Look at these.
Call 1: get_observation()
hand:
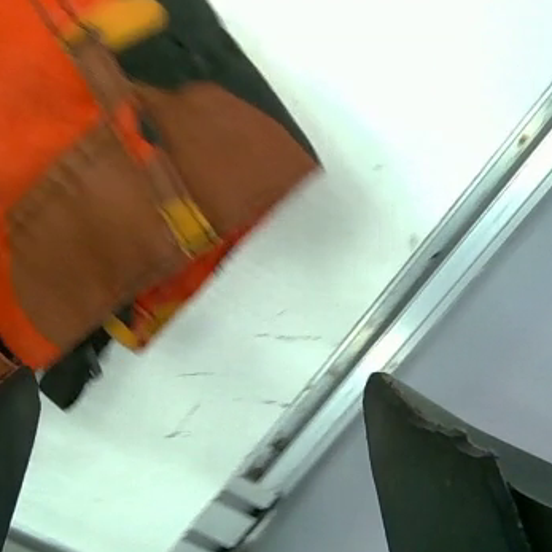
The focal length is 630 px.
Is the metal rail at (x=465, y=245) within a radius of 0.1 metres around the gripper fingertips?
no
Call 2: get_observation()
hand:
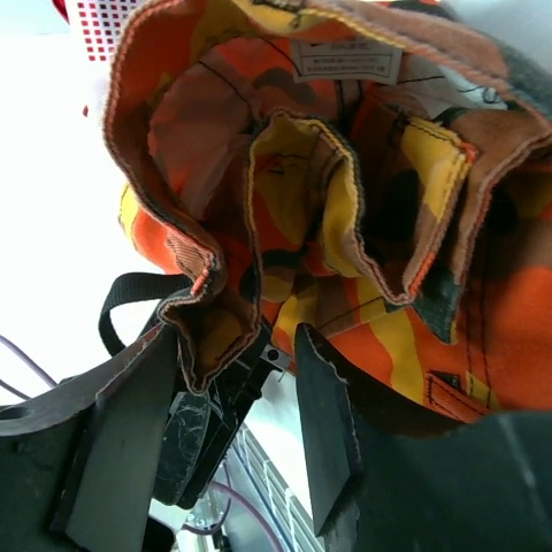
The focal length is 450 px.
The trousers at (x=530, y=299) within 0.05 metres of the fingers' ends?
no
